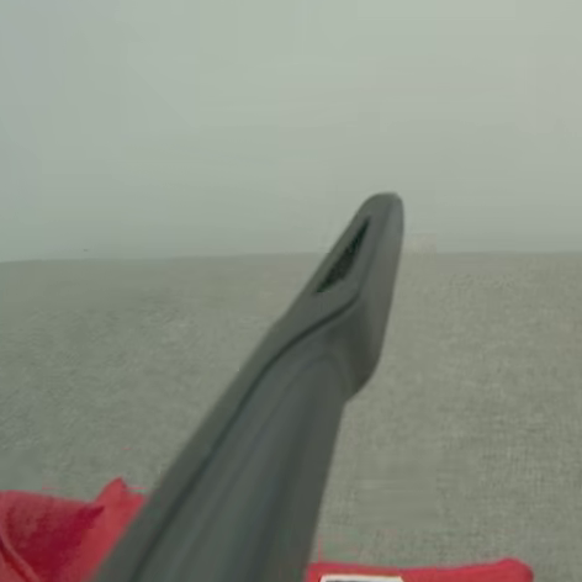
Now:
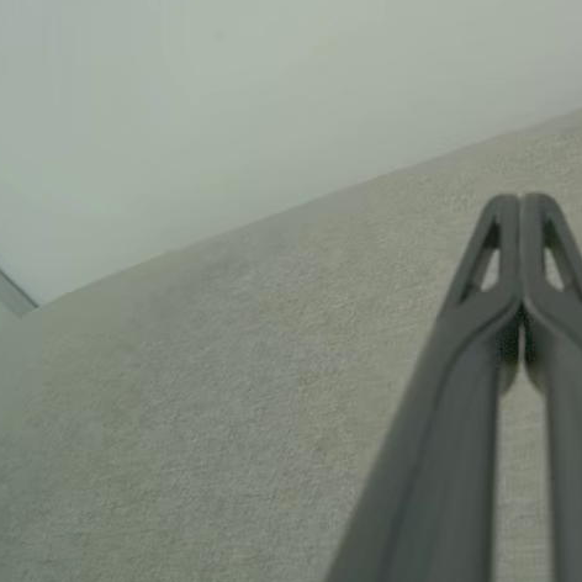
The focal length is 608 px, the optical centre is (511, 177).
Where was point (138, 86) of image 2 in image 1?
[129, 84]
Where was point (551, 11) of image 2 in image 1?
[552, 149]
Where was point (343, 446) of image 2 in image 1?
hidden
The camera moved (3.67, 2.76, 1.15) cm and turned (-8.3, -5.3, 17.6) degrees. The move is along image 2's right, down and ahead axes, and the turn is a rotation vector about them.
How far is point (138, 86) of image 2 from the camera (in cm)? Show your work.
In image 1: (129, 84)
Lens distortion: small
Without the rotation = (129, 84) rotated by (8.3, 5.3, -17.6) degrees = (174, 109)
Shift in x = 174 - 138 = 36 px
Pixels from centre = 174 - 511 = -337 px
Depth = (focal length · move right - pixels from centre · move ahead) / shift = (608 · 3.67 - (-337) · 1.15) / 36 = (2231.36 - (-387.55)) / 36 = 2618.91 / 36 = 72.7 cm
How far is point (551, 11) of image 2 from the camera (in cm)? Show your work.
In image 1: (552, 149)
Lens distortion: small
Without the rotation = (552, 149) rotated by (8.3, 5.3, -17.6) degrees = (585, 40)
Shift in x = 585 - 551 = 34 px
Pixels from centre = 585 - 511 = 74 px
Depth = (focal length · move right - pixels from centre · move ahead) / shift = (608 · 3.67 - 74 · 1.15) / 34 = (2231.36 - 85.1) / 34 = 2146.26 / 34 = 63.1 cm
